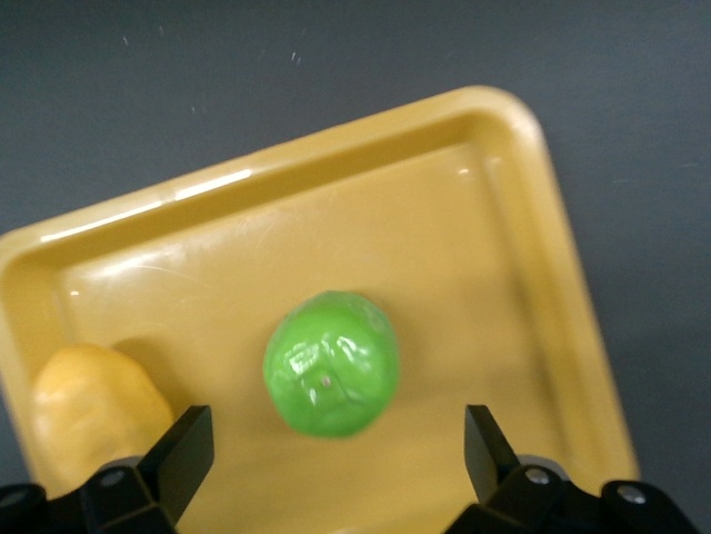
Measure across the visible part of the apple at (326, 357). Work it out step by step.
Real span ≈ 6.3 cm
Opposite edges: (294, 311), (372, 422)
Span in pixels = sqrt((372 - 294)^2 + (422 - 311)^2) = 136 px
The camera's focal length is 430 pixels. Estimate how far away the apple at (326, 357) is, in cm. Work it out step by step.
Distance from the camera = focal length * real span / span in pixels = 430 * 6.3 / 136 = 19.9 cm
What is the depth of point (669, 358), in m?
0.268
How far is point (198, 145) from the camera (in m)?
0.266
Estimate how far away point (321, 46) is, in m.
0.263
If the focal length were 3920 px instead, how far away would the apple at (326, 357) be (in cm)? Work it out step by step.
Distance from the camera = focal length * real span / span in pixels = 3920 * 6.3 / 136 = 181.6 cm
